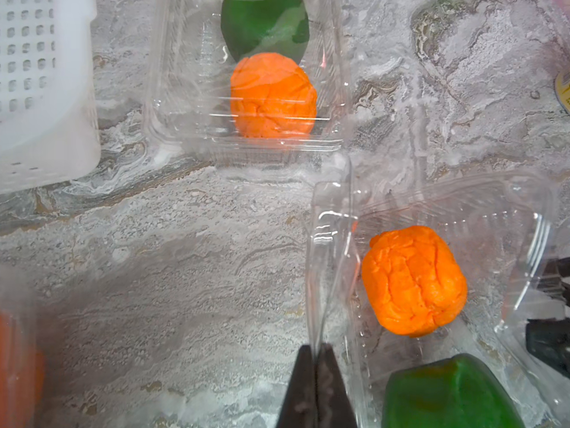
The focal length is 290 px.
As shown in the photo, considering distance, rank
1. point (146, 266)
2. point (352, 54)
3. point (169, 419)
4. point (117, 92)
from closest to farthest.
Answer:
point (169, 419)
point (146, 266)
point (117, 92)
point (352, 54)

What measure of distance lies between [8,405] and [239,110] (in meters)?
0.18

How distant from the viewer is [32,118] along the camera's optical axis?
125 millimetres

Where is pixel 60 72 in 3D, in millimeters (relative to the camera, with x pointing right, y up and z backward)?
(-95, 57, -131)

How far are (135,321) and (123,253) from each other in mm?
44

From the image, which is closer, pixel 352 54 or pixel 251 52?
pixel 251 52

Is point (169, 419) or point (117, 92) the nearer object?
point (169, 419)

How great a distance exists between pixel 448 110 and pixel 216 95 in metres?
0.23

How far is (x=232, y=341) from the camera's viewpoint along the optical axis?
209 mm

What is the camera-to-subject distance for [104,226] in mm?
221

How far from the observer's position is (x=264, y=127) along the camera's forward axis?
0.648 feet

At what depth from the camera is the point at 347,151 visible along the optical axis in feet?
0.83

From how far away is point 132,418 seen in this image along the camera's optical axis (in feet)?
0.64

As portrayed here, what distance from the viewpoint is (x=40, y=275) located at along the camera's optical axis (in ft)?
0.69

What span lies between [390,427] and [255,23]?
261 millimetres

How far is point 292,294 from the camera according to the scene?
0.719 feet

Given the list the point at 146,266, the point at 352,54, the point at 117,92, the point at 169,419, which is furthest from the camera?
the point at 352,54

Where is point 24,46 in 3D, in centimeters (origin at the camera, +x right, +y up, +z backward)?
(-20.5, 12.5, -24.6)

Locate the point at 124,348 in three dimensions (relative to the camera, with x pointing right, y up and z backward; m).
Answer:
(-0.101, -0.079, -0.204)

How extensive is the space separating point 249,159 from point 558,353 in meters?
0.22

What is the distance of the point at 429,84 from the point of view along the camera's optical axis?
27.9 centimetres

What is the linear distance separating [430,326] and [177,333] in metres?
0.16

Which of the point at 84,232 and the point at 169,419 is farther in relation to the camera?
the point at 84,232
